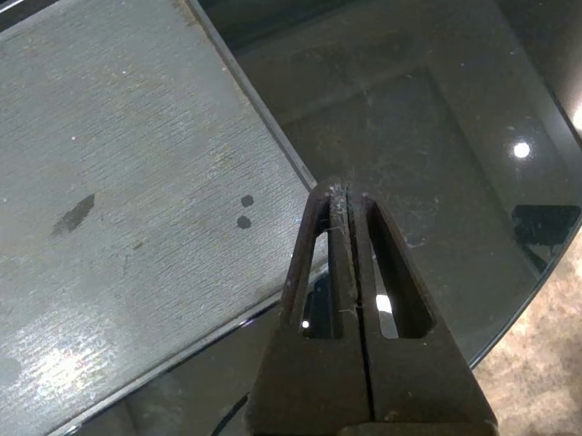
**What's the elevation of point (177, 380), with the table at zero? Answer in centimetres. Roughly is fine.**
Its height is 0 cm.

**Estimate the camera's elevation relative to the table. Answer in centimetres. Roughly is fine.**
It's 27 cm up.

